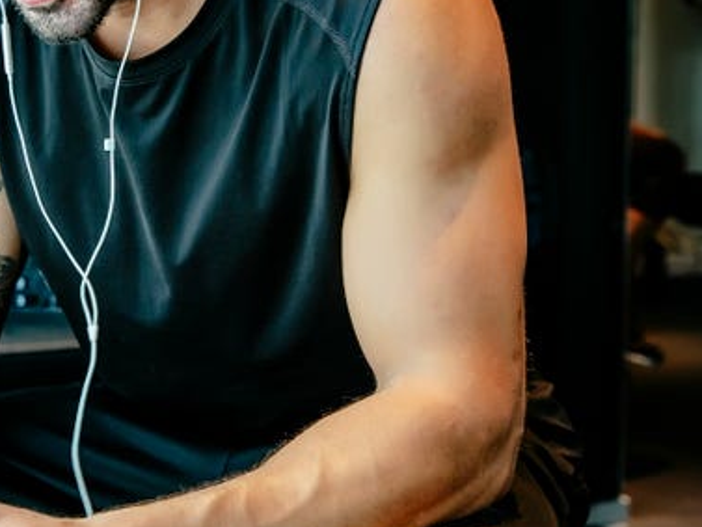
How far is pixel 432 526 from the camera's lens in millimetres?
1053

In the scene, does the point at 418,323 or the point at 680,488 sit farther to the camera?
the point at 680,488

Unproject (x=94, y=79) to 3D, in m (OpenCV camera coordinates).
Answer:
(-0.21, -0.15, 1.21)

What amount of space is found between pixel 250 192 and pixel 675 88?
560 cm

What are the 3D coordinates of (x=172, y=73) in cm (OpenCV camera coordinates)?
(-14, -15, 117)

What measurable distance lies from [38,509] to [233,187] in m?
0.33

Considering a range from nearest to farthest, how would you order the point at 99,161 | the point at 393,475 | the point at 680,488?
the point at 393,475 → the point at 99,161 → the point at 680,488

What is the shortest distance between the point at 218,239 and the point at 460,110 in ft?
0.73

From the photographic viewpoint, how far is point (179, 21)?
1.17m

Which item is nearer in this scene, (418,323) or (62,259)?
(418,323)

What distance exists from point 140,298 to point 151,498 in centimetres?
17

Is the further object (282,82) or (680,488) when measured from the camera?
(680,488)

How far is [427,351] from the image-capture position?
106cm

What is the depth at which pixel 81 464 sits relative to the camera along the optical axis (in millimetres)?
1255

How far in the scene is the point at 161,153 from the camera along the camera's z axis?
1.18 meters

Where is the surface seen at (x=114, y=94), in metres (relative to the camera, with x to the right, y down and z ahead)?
(-0.19, -0.14, 1.17)

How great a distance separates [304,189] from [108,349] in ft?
0.82

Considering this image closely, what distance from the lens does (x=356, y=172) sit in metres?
1.11

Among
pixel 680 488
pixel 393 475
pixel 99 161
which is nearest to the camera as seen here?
pixel 393 475

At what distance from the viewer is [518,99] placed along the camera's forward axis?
2.50 metres

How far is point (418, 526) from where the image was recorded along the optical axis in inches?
40.9

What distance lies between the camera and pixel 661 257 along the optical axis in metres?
5.77

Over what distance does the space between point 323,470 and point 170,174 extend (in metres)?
0.30
